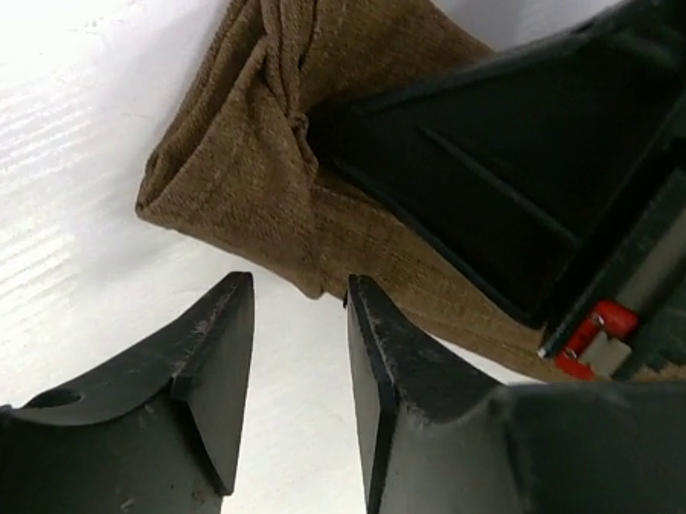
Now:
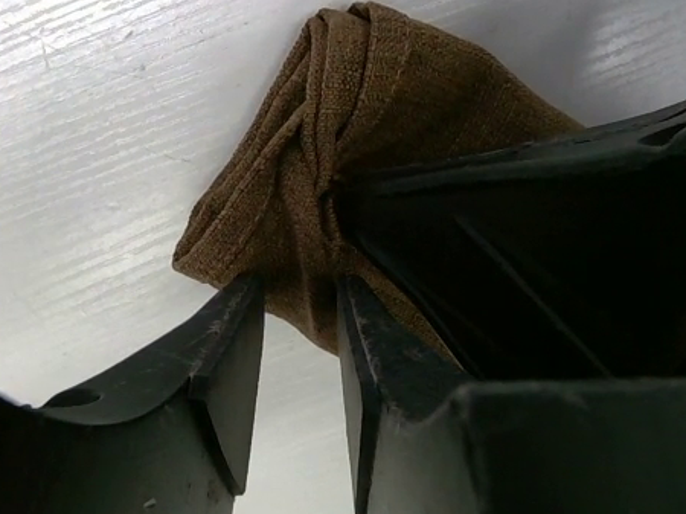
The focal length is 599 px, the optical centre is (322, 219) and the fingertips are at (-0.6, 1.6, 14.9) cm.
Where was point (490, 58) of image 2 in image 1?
out of view
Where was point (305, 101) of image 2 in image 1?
[266, 35]
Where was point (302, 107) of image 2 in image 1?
[264, 40]
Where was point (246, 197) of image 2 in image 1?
[223, 130]
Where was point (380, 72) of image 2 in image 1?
[329, 5]
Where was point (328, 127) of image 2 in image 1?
[293, 57]
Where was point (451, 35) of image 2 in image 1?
out of view
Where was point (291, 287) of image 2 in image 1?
[265, 227]
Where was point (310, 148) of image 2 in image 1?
[277, 81]
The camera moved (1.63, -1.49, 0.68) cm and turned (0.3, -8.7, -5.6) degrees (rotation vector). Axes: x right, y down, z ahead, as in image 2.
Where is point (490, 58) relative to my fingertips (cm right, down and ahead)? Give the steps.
In image 1: out of view, so can't triangulate
Depth ~ 14.4 cm
Right of the camera = (x - centre x) * depth / focal length = (490 - 322) * 14.4 / 599 = 4.0 cm
Down from the camera = (y - centre y) * depth / focal length = (58 - 219) * 14.4 / 599 = -3.9 cm
From the fingertips = (right, down, depth) - fingertips = (4.0, -3.9, 14.4) - (-0.6, 1.6, 14.9) = (4.6, -5.5, -0.5) cm
Between the fingers? no
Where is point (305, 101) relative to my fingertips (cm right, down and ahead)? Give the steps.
In image 1: (266, 35)
Lens distortion: small
Without the rotation = (266, 35) rotated by (-0.3, 8.7, 5.6) degrees = (375, 38)
Disparity in x = 375 - 305 = 70 px
Pixels from centre = 375 - 322 = 53 px
Depth = (focal length * move right - pixels from centre * move ahead) / disparity = (599 * 1.63 - 53 * 0.68) / 70 = (976.37 - 36.04) / 70 = 940.33 / 70 = 13.4 cm
Right of the camera = (x - centre x) * depth / focal length = (305 - 322) * 13.4 / 599 = -0.4 cm
Down from the camera = (y - centre y) * depth / focal length = (101 - 219) * 13.4 / 599 = -2.6 cm
From the fingertips = (right, down, depth) - fingertips = (-0.4, -2.6, 13.4) - (-0.6, 1.6, 14.9) = (0.2, -4.2, -1.5) cm
Between the fingers? no
